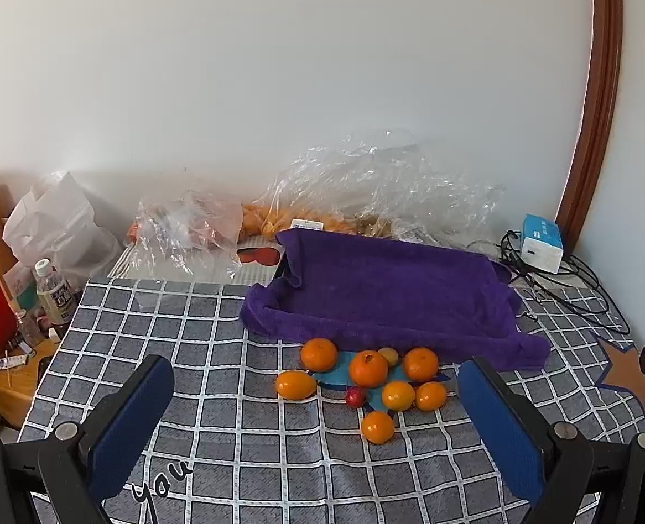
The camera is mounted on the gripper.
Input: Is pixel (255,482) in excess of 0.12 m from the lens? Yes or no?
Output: Yes.
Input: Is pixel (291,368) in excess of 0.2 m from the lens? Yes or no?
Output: Yes.
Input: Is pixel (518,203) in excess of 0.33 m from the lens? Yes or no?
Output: Yes.
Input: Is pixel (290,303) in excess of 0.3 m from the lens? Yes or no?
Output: Yes.
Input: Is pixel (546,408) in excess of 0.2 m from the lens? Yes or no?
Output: Yes.
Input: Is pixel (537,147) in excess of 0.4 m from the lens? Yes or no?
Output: Yes.
